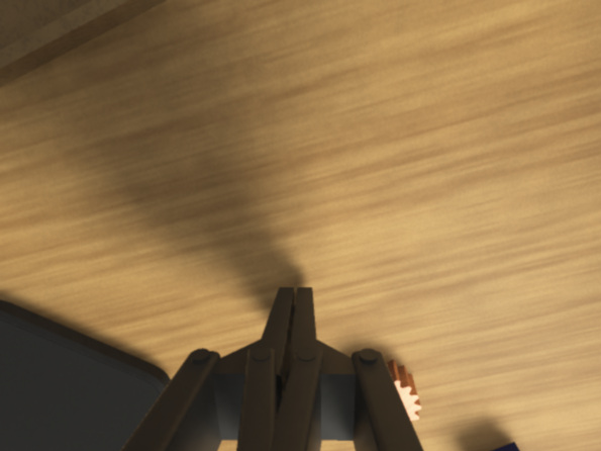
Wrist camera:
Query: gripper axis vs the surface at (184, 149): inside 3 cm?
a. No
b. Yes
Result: a
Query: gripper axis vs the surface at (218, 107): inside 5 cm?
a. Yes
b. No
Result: b
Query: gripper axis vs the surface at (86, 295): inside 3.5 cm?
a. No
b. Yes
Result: a
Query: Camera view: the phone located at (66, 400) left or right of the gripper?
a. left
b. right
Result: a
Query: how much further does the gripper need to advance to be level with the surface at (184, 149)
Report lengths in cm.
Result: 0.5 cm
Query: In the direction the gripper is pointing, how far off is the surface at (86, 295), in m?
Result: 0.005 m
